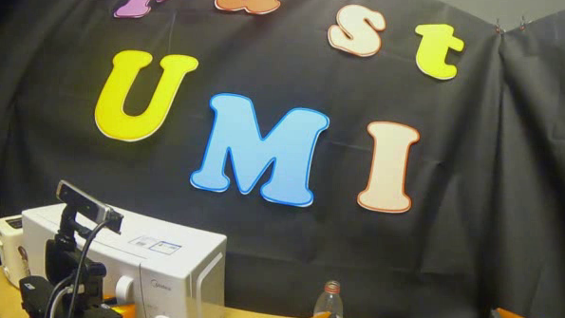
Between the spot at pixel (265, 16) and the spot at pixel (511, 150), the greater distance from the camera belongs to the spot at pixel (265, 16).
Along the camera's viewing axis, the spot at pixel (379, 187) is 83.5 centimetres out.
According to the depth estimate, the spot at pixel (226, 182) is 85.1 centimetres from the camera.
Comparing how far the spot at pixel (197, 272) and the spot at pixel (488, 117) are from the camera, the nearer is the spot at pixel (197, 272).
